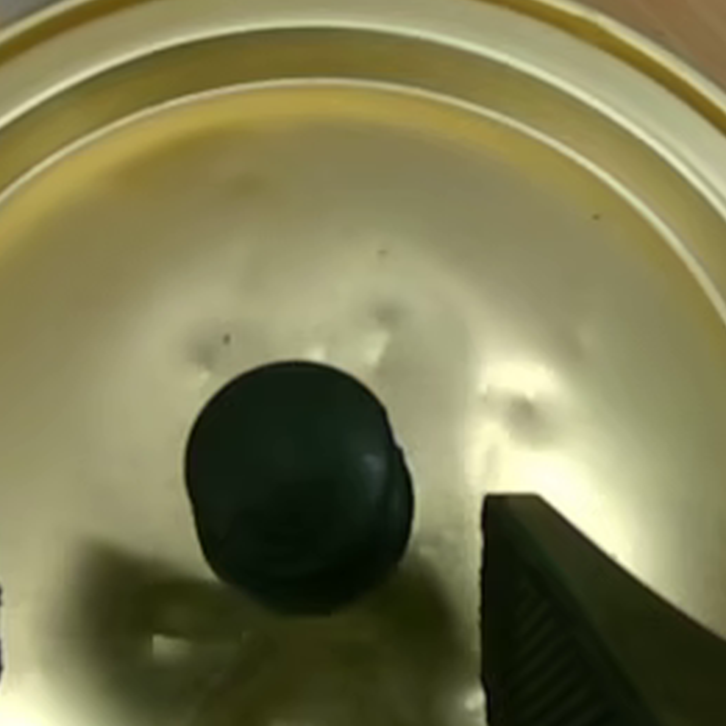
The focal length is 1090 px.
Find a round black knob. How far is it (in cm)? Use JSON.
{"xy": [296, 479], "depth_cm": 11.9}
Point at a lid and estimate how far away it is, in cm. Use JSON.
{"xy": [415, 176], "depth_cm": 16.5}
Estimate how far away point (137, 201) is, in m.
0.16
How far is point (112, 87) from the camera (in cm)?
16.6
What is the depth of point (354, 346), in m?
0.15
